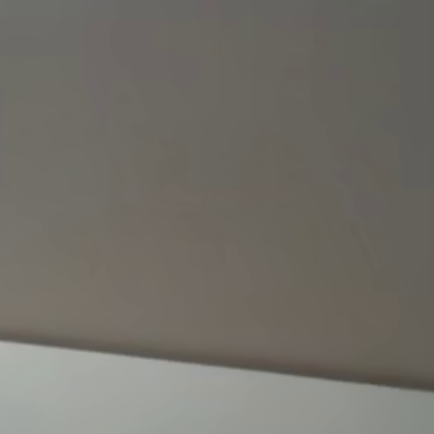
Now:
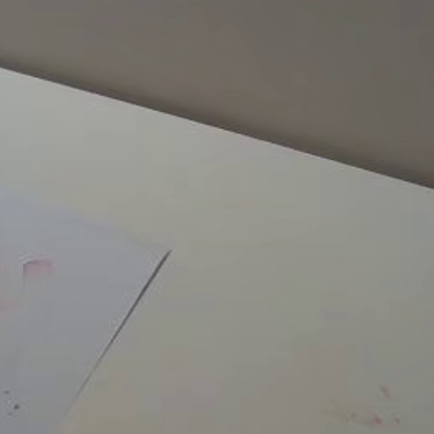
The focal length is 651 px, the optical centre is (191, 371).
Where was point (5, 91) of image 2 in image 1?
out of view
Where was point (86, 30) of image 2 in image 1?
out of view
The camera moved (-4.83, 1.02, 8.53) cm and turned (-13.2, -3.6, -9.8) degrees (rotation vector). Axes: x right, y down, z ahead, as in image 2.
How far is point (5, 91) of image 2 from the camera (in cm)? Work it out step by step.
Same point in image 1: out of view, so can't triangulate
Depth by eye ≈ 33.5 cm
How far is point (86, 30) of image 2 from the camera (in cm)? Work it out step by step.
Same point in image 1: out of view, so can't triangulate
Depth by eye ≈ 38.2 cm
